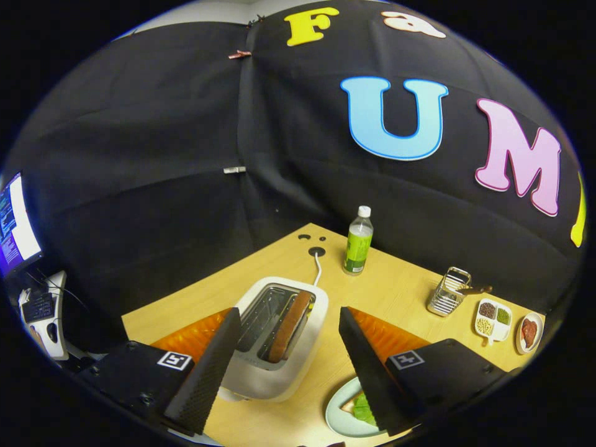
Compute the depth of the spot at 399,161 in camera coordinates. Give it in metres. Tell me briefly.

The distance from the camera to the spot at 399,161 is 0.503 m.

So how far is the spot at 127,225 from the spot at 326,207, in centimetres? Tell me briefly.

The spot at 326,207 lies at a distance from the spot at 127,225 of about 77.0 cm.

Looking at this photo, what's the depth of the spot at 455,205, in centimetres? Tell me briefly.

The spot at 455,205 lies at roughly 43.4 cm from the camera.

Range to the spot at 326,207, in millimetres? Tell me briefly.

The range from the camera to the spot at 326,207 is 763 mm.

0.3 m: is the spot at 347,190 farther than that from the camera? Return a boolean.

true

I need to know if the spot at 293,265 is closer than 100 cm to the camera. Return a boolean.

true

